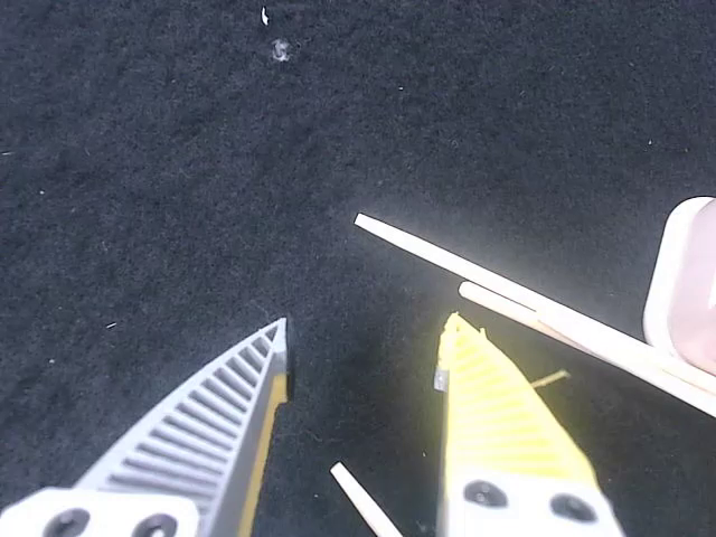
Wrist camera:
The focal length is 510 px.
Prompt: Depth reading at the spot at (690, 474)?
A) 12.4 inches B) 6.6 inches C) 23.5 inches
Response: B

Prompt: depth check: the spot at (467, 492) beyond the spot at (599, 85)?
A) Yes B) No
Response: B

Prompt: Depth estimate for the spot at (100, 389), please.
A) 6.2 inches B) 3.6 inches C) 2.1 inches
Response: A

Prompt: What's the z-distance of the spot at (440, 258) from the camera?
A) 7.1 inches B) 31.7 inches C) 15.0 inches
Response: A

Prompt: Find the real distance, not the image one, between the spot at (690, 474) and the spot at (351, 223).
A) 18.1 inches B) 10.0 inches C) 5.5 inches
Response: C

Prompt: Tell me the distance from the viewpoint to the spot at (351, 223).
A) 7.2 inches B) 3.5 inches
Response: A

Prompt: So how far away from us is the spot at (125, 153) in this picture?
A) 7.1 inches B) 14.8 inches
Response: A

